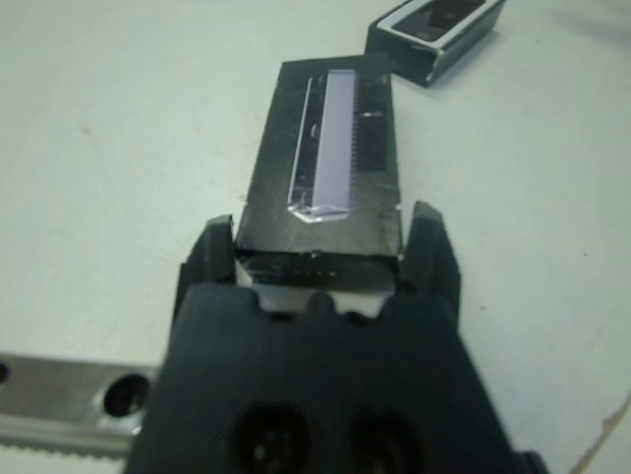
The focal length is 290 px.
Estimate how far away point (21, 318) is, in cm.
11.1
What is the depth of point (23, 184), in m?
0.145
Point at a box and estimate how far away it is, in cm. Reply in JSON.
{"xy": [320, 224], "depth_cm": 9.3}
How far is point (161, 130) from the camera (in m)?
0.162
